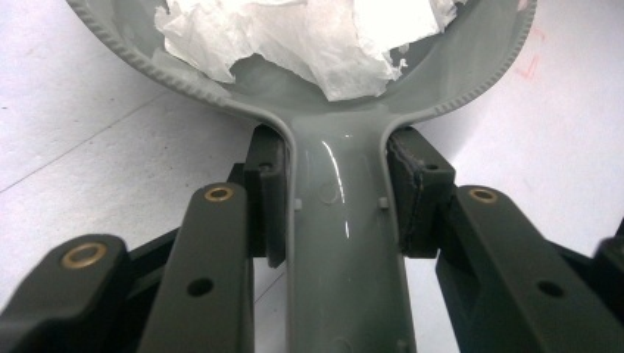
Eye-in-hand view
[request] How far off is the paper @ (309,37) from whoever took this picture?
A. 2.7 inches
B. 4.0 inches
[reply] B
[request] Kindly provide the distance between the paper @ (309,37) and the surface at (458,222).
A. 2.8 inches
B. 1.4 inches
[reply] A
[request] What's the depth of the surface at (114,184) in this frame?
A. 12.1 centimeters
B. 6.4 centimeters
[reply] A
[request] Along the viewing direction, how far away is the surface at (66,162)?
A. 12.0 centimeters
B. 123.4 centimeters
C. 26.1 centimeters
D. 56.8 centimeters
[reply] A
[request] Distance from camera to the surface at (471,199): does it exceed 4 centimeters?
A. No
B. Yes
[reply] B
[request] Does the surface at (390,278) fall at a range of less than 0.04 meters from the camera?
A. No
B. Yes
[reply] A
